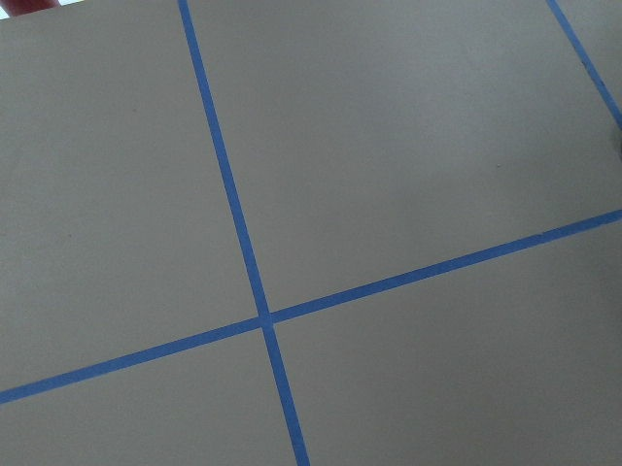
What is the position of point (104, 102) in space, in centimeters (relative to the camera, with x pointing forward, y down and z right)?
(46.6, -13.8, -21.3)

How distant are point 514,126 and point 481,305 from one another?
190mm

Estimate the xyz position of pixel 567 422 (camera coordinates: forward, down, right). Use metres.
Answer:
(0.379, 0.158, 0.215)

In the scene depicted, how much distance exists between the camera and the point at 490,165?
44.8 cm

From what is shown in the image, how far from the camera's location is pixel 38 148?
0.450 m

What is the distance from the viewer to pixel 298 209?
433 millimetres

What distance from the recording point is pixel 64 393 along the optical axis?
382 millimetres

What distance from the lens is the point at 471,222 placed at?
430 millimetres

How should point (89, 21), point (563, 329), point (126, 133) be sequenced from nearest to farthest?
point (563, 329)
point (126, 133)
point (89, 21)

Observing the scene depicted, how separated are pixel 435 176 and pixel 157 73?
307 millimetres

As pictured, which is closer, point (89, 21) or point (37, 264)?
point (37, 264)

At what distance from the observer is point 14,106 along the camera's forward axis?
464 mm

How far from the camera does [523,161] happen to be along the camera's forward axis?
0.450 m

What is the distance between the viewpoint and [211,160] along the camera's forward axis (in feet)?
1.467

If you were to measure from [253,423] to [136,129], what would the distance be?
0.999 feet

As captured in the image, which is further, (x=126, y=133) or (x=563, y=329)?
(x=126, y=133)

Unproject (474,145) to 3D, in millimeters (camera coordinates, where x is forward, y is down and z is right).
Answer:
(455, -91, 164)

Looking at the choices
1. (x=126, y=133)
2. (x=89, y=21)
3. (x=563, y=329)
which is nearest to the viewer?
(x=563, y=329)

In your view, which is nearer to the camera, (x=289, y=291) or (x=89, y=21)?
(x=289, y=291)

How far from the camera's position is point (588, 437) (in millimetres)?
375

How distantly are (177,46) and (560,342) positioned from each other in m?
0.479

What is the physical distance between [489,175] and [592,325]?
0.165 metres

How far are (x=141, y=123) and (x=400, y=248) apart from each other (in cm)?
28.7
